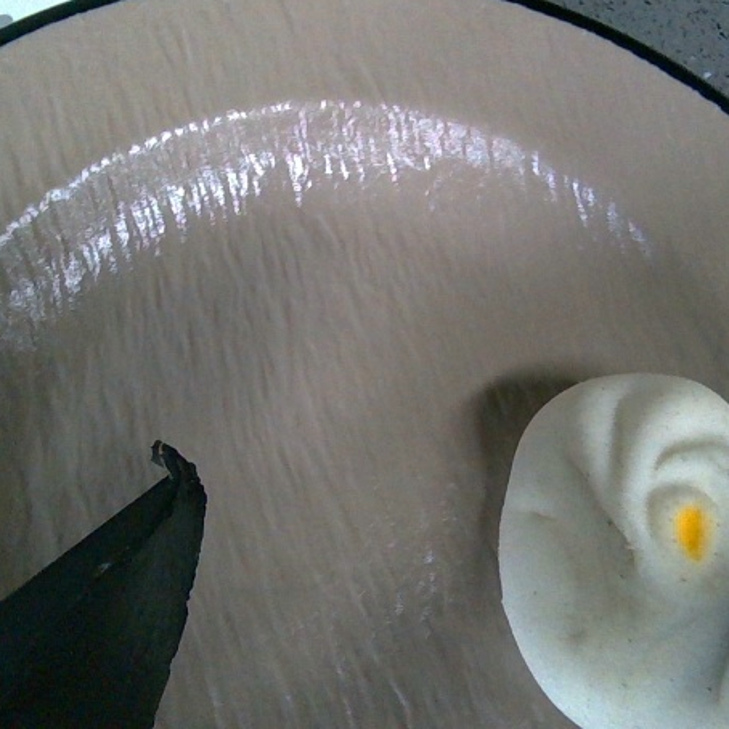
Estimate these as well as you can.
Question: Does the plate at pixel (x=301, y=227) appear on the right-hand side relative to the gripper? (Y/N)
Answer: N

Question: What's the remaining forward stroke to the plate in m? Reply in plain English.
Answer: Along the tool axis, the plate sits beyond the tool tip by 0.057m.

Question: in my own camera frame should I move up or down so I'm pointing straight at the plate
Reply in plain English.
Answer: Going by the hand-eye camera, the hand must shift toward the plate up.

